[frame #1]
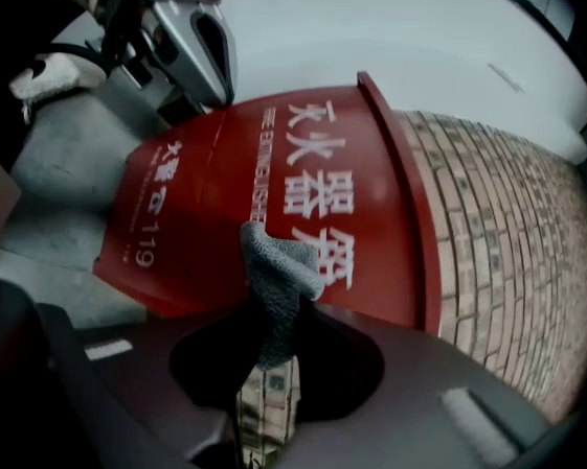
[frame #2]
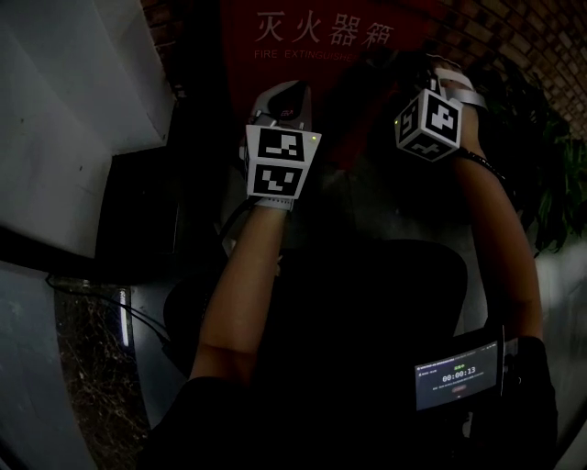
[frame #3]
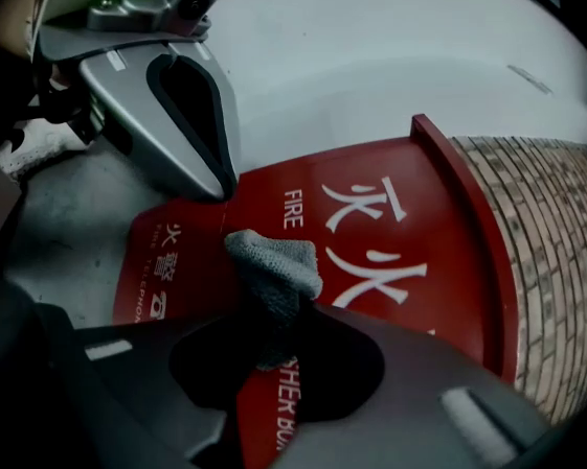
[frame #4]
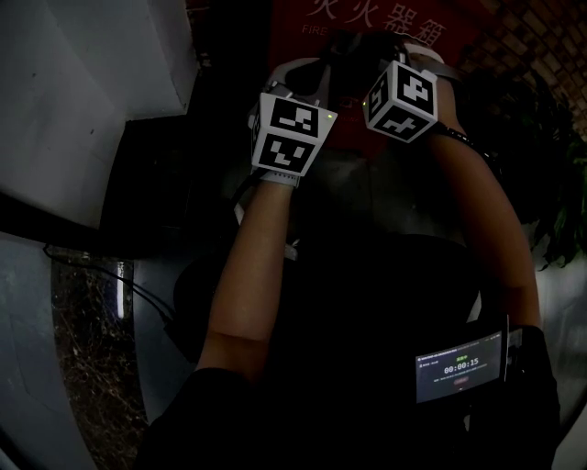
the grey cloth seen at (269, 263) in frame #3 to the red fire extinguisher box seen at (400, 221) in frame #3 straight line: 9.9cm
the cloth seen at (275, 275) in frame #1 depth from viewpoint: 9.8cm
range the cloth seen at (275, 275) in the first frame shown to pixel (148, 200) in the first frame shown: 26.0cm
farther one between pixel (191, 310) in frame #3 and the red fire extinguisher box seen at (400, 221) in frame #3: pixel (191, 310) in frame #3
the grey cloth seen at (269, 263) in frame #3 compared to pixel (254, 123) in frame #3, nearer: the grey cloth seen at (269, 263) in frame #3
